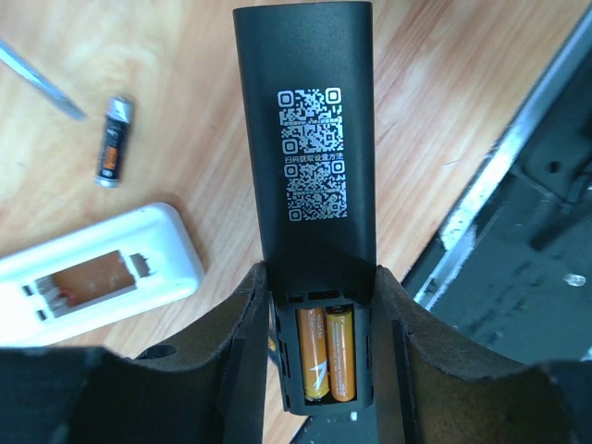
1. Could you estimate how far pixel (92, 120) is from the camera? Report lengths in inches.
7.9 in
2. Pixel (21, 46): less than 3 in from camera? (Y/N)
N
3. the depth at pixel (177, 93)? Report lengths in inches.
7.7 in
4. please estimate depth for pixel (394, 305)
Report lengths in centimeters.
10.2 cm
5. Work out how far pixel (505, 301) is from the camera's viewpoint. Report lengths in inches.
8.3 in
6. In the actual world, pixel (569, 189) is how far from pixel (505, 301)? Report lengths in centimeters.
6.8 cm
